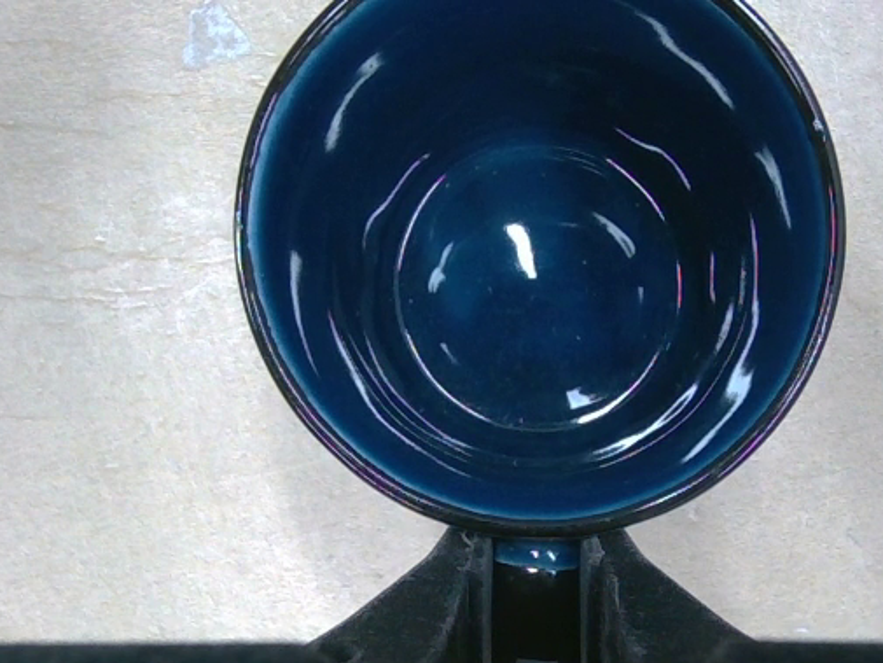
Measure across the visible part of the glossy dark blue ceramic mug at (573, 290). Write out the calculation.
Physical span ≈ 8.9 cm
Edges: (243, 290), (836, 290)
Apparent span = 836 - 243 = 593 px
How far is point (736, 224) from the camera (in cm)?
13.2
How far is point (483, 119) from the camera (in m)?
0.141
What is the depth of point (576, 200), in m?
0.154
